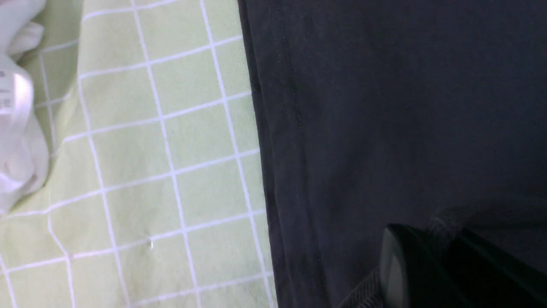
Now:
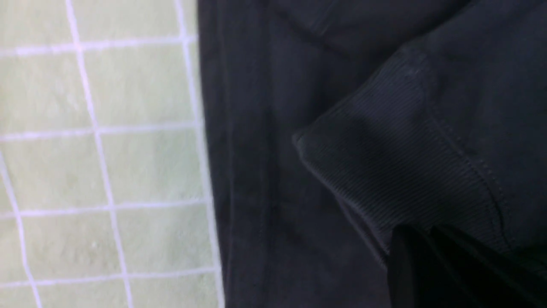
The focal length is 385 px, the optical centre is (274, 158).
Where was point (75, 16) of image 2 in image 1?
[195, 268]
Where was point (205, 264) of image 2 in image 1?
out of view
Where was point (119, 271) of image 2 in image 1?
out of view
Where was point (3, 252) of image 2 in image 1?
out of view
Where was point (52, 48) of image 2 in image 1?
[181, 291]
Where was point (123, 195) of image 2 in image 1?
out of view
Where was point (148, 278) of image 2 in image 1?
out of view
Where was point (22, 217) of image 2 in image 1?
out of view
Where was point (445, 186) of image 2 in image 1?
out of view
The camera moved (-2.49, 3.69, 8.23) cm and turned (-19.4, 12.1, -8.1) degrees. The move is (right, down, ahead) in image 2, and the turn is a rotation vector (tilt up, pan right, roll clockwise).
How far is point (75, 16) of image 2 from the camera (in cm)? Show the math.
Same point in image 1: (195, 268)
Lens distortion: small
Without the rotation = (195, 268) rotated by (19.4, -12.1, 8.1) degrees = (103, 119)
Parallax in y = 119 - 16 = 103 px
Pixels from centre = 119 - 158 = -39 px
Depth = (focal length * move down - pixels from centre * move ahead) / parallax = (385 * 3.69 - (-39) * 8.23) / 103 = (1420.65 - (-320.97)) / 103 = 1741.62 / 103 = 16.9 cm
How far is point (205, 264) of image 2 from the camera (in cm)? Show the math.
Same point in image 1: out of view, so can't triangulate
Estimated depth ~ 20.1 cm
